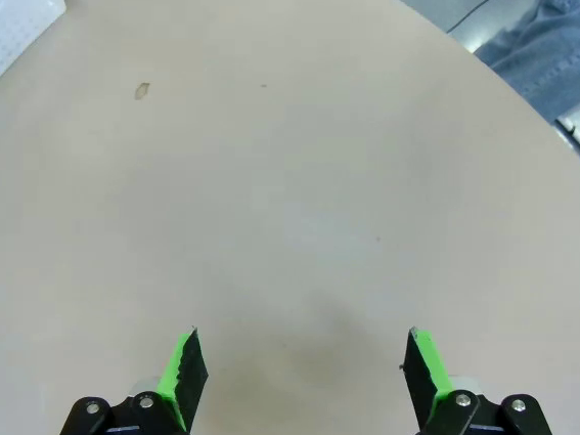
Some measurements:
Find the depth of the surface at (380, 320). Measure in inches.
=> Around 9.8 inches.
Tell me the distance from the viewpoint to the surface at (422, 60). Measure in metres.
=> Roughly 0.303 metres from the viewpoint.
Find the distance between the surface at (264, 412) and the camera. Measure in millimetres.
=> Close to 228 millimetres.
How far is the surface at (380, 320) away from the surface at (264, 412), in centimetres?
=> Around 10.3 centimetres, point to point.
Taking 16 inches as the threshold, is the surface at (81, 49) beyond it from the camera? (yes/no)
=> no
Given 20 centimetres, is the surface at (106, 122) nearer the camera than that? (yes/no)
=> no
